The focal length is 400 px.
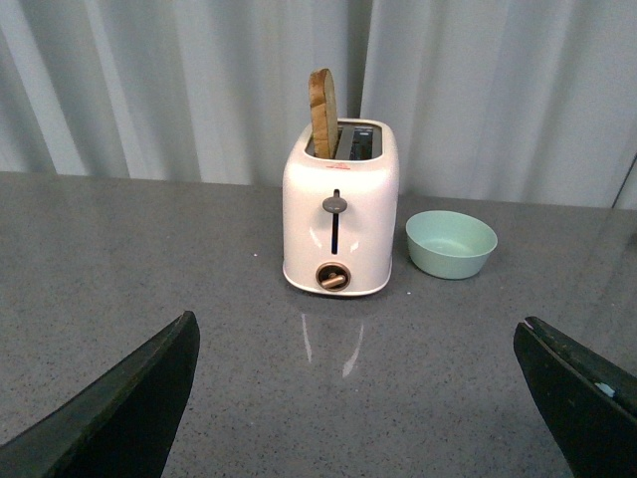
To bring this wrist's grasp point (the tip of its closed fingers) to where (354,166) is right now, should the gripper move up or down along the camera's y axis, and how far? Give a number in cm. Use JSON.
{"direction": "up", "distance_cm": 10.1}

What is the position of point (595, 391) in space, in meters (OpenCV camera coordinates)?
(0.052, 0.028, 0.074)

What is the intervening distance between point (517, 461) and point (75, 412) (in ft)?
1.141

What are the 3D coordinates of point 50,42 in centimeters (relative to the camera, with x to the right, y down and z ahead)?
(-45.5, -34.3, 66.9)

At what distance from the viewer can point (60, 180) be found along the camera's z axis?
80.0 centimetres

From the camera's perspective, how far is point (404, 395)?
0.364 meters

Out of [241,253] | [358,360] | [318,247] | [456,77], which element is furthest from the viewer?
[456,77]

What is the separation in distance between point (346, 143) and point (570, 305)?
0.335m

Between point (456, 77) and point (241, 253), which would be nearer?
point (241, 253)

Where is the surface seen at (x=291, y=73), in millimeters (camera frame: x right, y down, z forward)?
(-44, -279, 646)

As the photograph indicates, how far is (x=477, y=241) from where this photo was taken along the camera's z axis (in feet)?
1.829

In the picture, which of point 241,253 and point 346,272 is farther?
point 241,253

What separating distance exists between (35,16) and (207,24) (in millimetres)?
292

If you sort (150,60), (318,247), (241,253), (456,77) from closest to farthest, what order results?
(318,247)
(241,253)
(456,77)
(150,60)

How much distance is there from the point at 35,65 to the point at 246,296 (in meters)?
0.582

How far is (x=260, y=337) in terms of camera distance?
42.6 cm

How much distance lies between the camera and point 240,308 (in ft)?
1.527

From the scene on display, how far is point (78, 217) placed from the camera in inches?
26.00

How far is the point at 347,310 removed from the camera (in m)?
0.465

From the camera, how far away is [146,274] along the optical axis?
0.522 m

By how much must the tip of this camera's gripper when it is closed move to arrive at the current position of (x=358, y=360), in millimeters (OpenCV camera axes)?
(32, 96, 298)

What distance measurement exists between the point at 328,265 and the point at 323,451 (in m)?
0.186

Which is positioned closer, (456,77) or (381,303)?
(381,303)

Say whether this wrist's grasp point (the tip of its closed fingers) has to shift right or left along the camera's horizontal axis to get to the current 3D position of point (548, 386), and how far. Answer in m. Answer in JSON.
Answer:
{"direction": "right", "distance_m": 0.042}

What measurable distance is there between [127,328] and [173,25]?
0.489m

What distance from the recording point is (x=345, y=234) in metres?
0.417

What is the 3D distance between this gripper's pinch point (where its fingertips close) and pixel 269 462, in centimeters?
26.1
